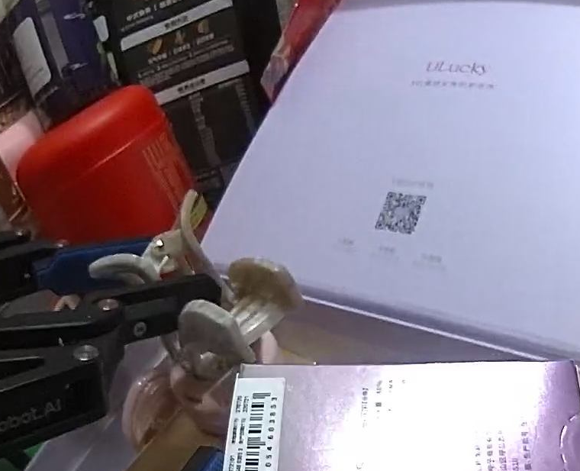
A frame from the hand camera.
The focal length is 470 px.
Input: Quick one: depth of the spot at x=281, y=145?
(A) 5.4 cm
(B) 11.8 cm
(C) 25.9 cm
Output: (C) 25.9 cm
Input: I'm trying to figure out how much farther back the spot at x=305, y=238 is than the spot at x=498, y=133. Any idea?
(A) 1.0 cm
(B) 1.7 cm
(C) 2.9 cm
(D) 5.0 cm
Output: (C) 2.9 cm
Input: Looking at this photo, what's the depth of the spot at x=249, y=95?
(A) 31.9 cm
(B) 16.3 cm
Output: (A) 31.9 cm
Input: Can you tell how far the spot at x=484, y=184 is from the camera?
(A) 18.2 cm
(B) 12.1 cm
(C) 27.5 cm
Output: (A) 18.2 cm
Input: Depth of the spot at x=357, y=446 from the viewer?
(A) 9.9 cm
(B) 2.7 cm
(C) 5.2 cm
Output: (A) 9.9 cm
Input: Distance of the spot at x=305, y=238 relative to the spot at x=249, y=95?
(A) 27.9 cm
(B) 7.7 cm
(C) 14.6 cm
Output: (C) 14.6 cm
